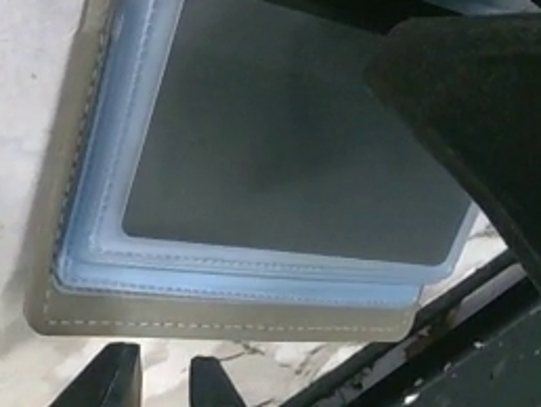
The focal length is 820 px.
Operator: How much more distant from the viewpoint is point (246, 376) than point (68, 196)? Reply in plain English.
Robot: Compared with point (68, 196), point (246, 376) is farther from the lens by 5.1 centimeters.
Operator: Depth reading at point (414, 290)? Reply in plain English.
Robot: The image puts point (414, 290) at a depth of 20.0 centimeters.
Operator: Pick the farther one: point (483, 328) or point (370, 252). Reply in plain English.
Robot: Between point (483, 328) and point (370, 252), the greater distance from the camera belongs to point (483, 328).
Operator: Can you estimate how far point (370, 252) is from point (483, 328)? Reply in plain English.
Robot: Point (483, 328) and point (370, 252) are 8.1 centimeters apart.
Operator: Point (28, 32) is how far from the camera? Reply in plain English.
Robot: Along the camera's viewing axis, point (28, 32) is 14.0 centimeters out.
Operator: I'd like to know the distance between point (28, 32) and point (246, 376). Reply in plain English.
Robot: Point (246, 376) lies at a distance from point (28, 32) of about 10.1 centimeters.
Operator: How far from point (376, 63) is point (414, 290)? Reply in plain English.
Robot: Taking depth into account, point (414, 290) and point (376, 63) are 7.9 centimeters apart.
